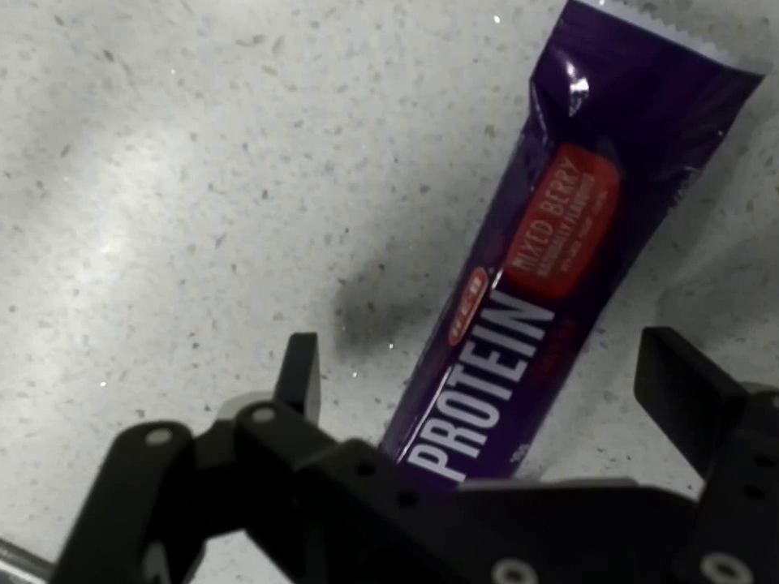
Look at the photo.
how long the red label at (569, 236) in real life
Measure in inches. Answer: 1.4
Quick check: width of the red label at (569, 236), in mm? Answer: 20
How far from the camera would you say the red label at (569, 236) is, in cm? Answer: 14.2
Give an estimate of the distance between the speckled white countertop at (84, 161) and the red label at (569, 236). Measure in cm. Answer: 12.7
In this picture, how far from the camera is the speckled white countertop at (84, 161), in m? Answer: 0.159
